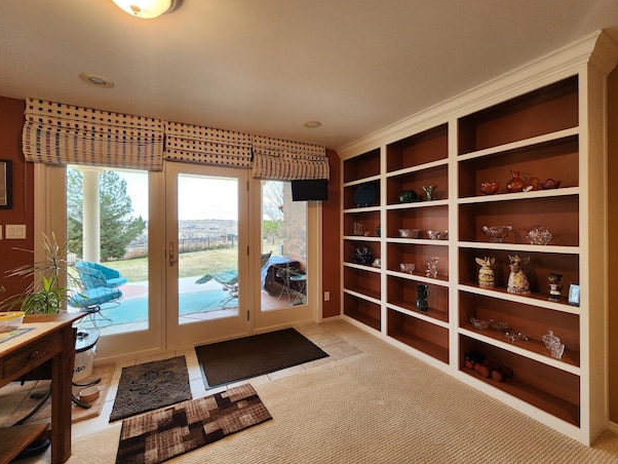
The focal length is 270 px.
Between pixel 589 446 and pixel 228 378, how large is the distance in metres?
2.49

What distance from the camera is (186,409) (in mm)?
1986

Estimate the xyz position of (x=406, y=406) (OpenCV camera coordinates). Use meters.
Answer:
(0.71, 1.26, 1.98)

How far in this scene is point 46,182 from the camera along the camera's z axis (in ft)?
8.02

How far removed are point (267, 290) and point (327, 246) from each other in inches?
39.0

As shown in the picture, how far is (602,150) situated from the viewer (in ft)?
5.37

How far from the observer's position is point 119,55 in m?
1.71

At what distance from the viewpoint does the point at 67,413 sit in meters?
1.57

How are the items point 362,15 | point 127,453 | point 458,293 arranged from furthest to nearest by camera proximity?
1. point 458,293
2. point 127,453
3. point 362,15

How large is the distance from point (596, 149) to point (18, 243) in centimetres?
429

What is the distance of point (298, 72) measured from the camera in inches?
73.9

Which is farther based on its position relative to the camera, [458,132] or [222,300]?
[222,300]

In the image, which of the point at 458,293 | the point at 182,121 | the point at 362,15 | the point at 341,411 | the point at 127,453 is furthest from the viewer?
the point at 182,121

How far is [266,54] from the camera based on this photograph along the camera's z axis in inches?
66.5

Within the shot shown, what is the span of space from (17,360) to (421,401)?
237 cm

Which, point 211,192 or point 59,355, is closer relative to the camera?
point 59,355

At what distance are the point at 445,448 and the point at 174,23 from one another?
280 centimetres

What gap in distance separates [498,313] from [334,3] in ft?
8.30

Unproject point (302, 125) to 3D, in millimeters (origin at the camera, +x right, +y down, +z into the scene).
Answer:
(-65, -1127, 2878)

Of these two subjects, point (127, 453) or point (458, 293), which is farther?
point (458, 293)

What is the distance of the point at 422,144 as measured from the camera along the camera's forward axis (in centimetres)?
295

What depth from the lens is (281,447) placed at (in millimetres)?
1642

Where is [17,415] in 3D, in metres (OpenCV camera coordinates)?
(-1.99, 1.25, 1.95)
